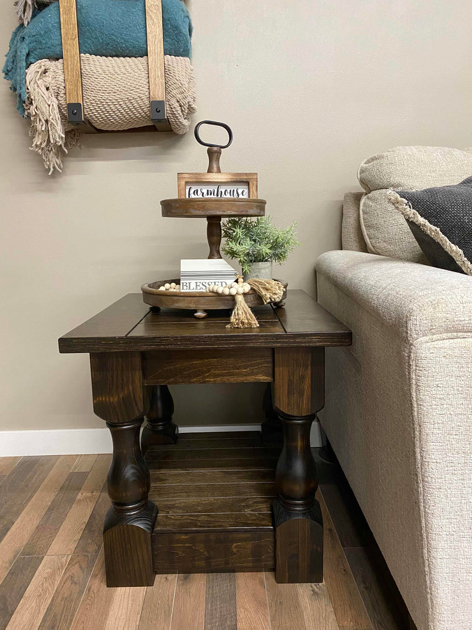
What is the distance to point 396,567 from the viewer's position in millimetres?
832

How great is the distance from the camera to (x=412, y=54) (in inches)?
57.2

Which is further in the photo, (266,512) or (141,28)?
(141,28)

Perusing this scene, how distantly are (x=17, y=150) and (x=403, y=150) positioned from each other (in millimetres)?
1176

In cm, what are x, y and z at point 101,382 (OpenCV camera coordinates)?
(-27, 13, 93)

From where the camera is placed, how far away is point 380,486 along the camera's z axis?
0.89 meters

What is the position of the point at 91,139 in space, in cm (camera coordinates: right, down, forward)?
(-46, -56, 148)

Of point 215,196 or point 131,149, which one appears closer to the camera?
point 215,196

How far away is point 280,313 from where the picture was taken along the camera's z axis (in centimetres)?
109

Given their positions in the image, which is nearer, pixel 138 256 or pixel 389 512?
pixel 389 512

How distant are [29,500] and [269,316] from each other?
93 centimetres

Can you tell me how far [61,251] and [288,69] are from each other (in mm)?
930

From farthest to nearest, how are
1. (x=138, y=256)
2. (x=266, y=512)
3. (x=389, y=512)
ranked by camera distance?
(x=138, y=256) > (x=266, y=512) > (x=389, y=512)

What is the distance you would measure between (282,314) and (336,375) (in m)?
0.28

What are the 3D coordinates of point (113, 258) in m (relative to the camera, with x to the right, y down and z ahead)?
(-0.41, -0.19, 1.55)

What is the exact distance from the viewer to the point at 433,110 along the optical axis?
149 centimetres

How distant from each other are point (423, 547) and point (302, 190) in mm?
1128

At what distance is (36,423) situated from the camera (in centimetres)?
164

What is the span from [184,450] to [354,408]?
21.0 inches

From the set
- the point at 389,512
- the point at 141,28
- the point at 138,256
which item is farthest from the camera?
the point at 138,256

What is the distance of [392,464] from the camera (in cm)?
80

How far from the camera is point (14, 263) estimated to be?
1546 mm

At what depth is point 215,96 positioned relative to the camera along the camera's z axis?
1.46 meters
